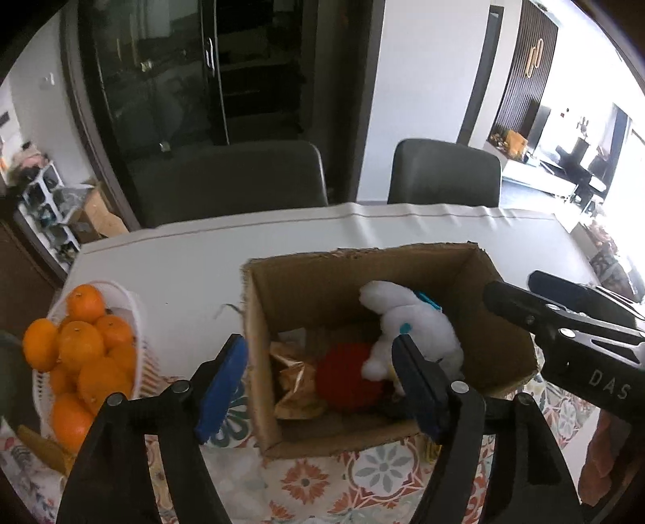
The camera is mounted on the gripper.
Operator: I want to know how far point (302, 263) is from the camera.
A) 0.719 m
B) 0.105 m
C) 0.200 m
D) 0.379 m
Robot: C
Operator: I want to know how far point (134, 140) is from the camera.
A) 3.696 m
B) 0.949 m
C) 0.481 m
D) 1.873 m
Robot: B
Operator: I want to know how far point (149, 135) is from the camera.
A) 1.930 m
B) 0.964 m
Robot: B
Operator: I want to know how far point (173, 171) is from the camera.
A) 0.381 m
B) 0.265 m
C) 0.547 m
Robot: A
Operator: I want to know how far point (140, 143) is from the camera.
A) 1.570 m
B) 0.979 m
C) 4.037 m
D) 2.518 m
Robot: B
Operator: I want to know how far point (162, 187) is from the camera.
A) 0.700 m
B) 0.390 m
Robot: B
